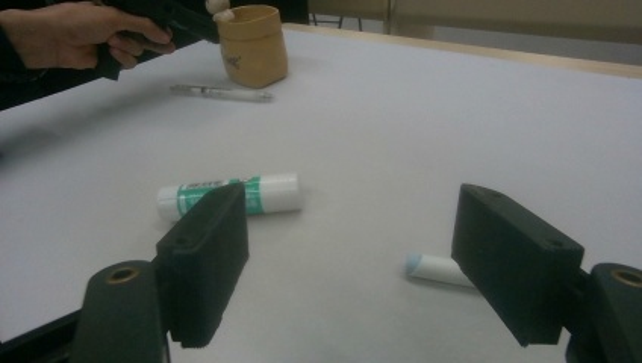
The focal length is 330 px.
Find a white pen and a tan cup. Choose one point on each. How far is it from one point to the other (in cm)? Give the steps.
White pen: pixel (212, 93), depth: about 39.1 cm
Tan cup: pixel (253, 44), depth: about 37.1 cm
Offset across the image: about 7.2 cm
Depth offset = 39.1 - 37.1 = 2.0 cm
Total distance = sqrt(offset across the image^2 + depth offset^2) = sqrt(7.2^2 + 2.0^2) = 7.5 cm
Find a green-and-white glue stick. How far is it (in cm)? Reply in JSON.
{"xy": [273, 191], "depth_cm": 21.8}
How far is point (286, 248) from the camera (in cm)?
20.8
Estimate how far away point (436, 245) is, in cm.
19.9
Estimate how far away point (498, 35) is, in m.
1.545
